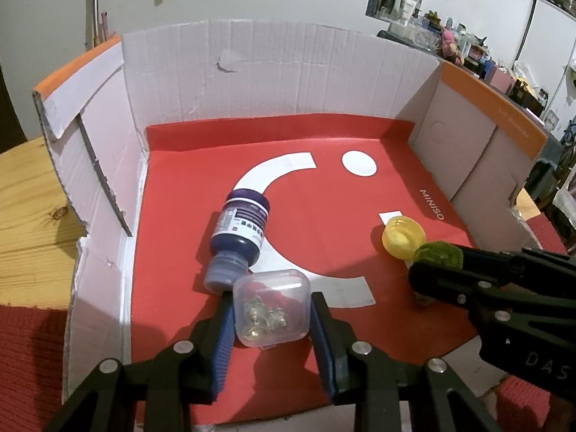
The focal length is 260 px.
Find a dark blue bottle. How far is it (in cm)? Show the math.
Position in the image: (238, 235)
Edges: (212, 236), (259, 248)
Span in the image = sqrt((259 - 212)**2 + (248 - 236)**2) = 49 px
True span ~ 2.5 cm
Depth = focal length * true span / span in the image = 260 * 2.5 / 49 = 13.3 cm
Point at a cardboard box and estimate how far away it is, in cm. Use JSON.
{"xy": [177, 74], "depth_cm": 15.2}
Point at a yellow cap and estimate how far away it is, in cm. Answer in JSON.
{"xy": [403, 235], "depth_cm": 15.5}
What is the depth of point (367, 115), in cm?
21.1
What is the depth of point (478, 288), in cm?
8.2
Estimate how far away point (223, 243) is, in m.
0.13
